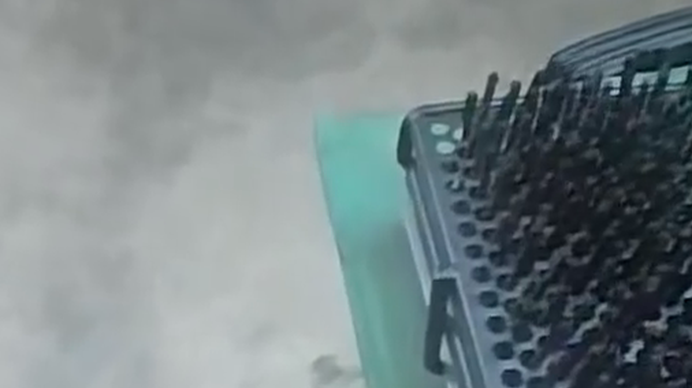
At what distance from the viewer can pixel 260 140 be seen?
1277 millimetres

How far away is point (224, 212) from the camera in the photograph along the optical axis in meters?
1.242

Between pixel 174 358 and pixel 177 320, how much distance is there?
49 millimetres

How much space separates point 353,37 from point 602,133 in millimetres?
1172

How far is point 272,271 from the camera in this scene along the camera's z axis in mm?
1197

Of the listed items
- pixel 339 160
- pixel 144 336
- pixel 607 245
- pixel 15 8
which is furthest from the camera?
pixel 15 8

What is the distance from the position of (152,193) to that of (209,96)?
21.1 cm

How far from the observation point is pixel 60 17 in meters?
1.542

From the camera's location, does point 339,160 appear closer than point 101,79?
Yes

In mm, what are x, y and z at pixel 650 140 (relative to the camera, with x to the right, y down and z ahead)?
(126, -22, 380)

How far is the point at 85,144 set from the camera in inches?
54.63

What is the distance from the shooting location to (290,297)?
3.872ft

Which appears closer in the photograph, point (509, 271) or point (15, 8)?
point (509, 271)

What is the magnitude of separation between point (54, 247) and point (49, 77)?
28.5 centimetres

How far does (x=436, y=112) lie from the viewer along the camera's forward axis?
16.83 inches

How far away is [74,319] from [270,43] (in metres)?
0.535

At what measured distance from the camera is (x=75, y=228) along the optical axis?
130.3cm

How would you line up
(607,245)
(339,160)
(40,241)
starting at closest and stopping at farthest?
(607,245)
(339,160)
(40,241)

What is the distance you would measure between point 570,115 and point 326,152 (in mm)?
173

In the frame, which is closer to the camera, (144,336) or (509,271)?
(509,271)

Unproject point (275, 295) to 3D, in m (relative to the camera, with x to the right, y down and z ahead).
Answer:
(-0.083, 0.124, 1.184)

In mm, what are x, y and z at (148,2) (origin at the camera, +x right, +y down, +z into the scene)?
(-329, -327, 1673)

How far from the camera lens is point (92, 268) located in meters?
1.256
